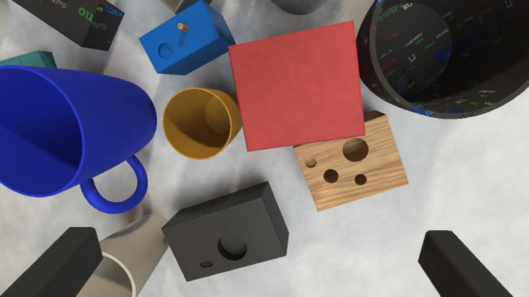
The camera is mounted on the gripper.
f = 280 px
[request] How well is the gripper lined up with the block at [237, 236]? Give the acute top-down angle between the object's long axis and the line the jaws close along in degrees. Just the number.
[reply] 22
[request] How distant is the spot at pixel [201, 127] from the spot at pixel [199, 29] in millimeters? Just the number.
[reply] 90
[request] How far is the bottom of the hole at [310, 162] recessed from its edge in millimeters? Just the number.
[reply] 6
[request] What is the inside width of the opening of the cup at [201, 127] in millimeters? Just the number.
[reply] 52
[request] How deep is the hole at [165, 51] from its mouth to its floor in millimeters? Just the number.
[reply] 3
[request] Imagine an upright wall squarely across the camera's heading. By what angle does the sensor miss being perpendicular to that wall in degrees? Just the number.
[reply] 15
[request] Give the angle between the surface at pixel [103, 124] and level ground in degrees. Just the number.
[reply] 89
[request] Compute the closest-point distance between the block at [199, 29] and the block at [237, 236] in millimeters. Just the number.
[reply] 131
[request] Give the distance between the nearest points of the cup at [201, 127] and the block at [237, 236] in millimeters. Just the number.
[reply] 55
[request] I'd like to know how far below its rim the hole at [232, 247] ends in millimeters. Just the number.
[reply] 11
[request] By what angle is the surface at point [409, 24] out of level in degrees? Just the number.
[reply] 0
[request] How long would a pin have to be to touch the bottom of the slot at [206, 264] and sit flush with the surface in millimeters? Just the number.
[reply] 4
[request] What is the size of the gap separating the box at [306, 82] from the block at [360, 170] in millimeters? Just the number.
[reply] 14
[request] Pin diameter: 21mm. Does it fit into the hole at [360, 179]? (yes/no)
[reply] no
